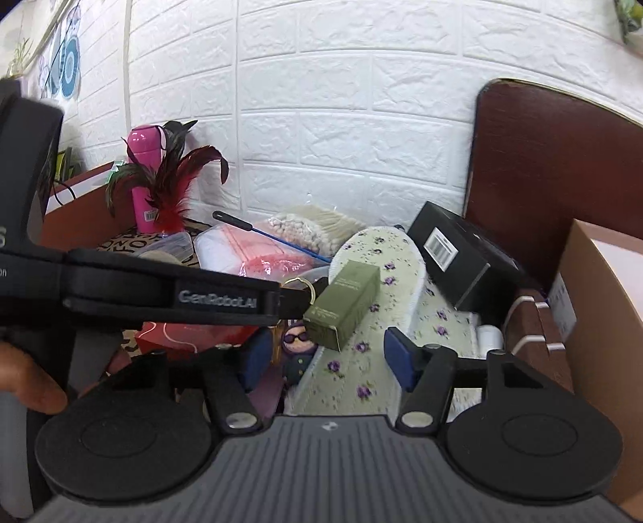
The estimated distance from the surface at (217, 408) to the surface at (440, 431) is 2 inches.
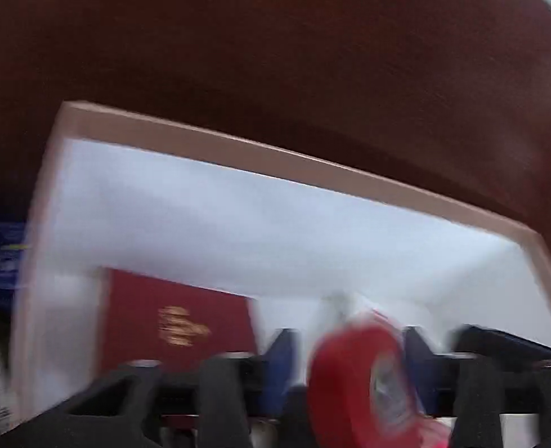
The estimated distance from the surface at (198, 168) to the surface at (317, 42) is 3 inches.
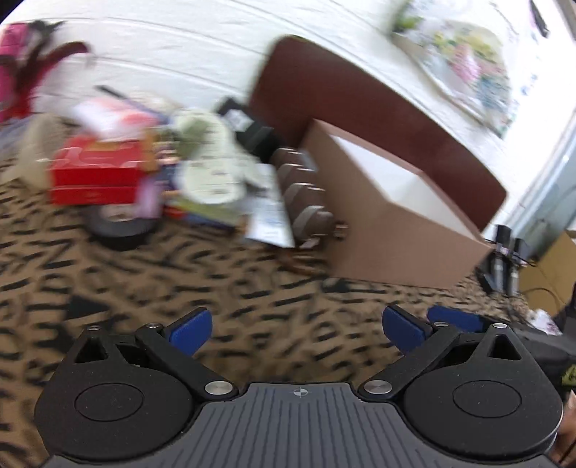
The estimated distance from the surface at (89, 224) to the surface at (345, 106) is 17 inches.
